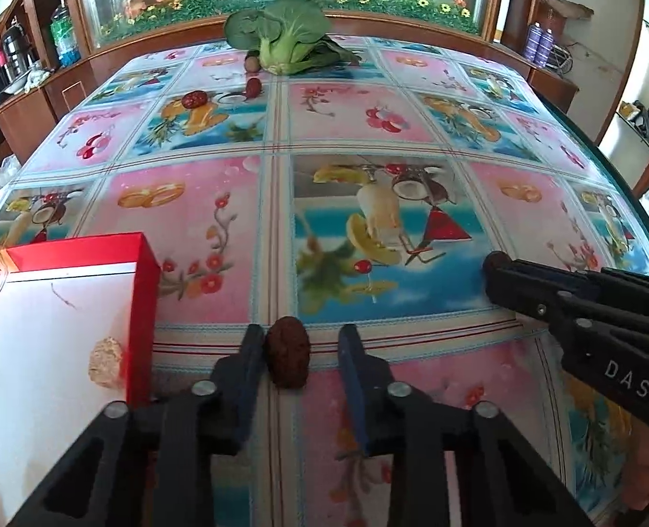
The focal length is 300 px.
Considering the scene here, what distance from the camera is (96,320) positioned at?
0.12 meters

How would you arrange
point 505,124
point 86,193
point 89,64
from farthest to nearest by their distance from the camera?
point 89,64 > point 505,124 > point 86,193

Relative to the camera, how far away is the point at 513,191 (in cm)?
20.4

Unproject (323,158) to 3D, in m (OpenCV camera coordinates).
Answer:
(0.000, -0.075, 0.202)

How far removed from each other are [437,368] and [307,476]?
0.242 feet

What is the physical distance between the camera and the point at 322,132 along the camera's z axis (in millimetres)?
224

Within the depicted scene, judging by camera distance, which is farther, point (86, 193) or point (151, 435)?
point (86, 193)

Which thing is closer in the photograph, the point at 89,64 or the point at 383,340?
the point at 383,340

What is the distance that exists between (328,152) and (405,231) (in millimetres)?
86

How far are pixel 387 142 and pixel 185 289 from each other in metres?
0.18

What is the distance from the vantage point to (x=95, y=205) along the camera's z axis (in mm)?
167

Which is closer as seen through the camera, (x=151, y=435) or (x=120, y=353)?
(x=151, y=435)

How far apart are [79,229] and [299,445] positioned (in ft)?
0.64

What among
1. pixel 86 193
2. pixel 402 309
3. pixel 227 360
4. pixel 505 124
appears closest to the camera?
pixel 227 360

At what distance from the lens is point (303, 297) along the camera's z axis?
14.0 cm

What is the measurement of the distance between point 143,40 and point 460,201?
1268 millimetres

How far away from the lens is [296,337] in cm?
11.4

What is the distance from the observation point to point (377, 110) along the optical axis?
10.07 inches

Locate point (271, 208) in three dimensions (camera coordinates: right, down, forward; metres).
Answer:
(-0.031, -0.033, 0.172)

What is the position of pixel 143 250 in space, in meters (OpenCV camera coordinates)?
(-0.082, -0.006, 0.116)

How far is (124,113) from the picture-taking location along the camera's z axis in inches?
9.77

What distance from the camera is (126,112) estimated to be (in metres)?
0.25

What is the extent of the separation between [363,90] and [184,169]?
21.2 centimetres
